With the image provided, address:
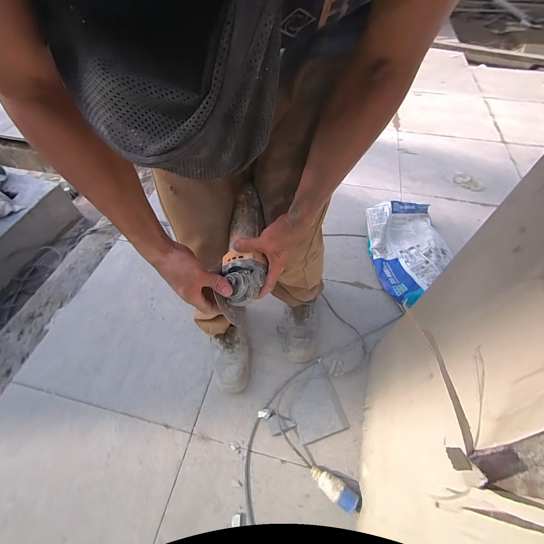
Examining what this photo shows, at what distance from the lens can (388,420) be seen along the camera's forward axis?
568 mm

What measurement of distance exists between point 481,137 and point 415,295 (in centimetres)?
147.2

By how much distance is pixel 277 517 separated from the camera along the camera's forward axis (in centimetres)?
64.7

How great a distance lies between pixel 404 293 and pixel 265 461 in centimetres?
67.0

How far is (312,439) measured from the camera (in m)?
0.723

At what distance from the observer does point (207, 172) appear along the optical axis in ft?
0.833

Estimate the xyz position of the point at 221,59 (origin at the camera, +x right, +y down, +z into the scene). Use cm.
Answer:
(-3.0, -12.7, 16.0)

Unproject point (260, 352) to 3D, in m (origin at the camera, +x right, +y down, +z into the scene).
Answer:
(-0.037, 0.263, 0.874)

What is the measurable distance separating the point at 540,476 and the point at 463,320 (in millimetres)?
199

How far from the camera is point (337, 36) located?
347 mm

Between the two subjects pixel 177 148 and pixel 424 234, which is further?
pixel 424 234

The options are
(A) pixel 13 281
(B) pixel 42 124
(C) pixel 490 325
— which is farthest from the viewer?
(A) pixel 13 281

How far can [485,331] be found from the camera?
1.129 feet

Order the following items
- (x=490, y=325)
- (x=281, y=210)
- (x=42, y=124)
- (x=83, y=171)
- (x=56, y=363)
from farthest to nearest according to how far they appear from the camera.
1. (x=56, y=363)
2. (x=281, y=210)
3. (x=490, y=325)
4. (x=83, y=171)
5. (x=42, y=124)

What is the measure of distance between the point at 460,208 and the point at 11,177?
2.238 meters

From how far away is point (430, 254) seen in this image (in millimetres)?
991

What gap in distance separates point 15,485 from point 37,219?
44.87 inches

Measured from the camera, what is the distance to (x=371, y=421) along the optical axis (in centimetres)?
68.9

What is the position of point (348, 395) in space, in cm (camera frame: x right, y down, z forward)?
(22.7, 36.4, 79.1)

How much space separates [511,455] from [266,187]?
17.98 inches

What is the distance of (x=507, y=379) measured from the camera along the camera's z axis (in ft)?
0.943

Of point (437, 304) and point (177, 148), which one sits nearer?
point (177, 148)
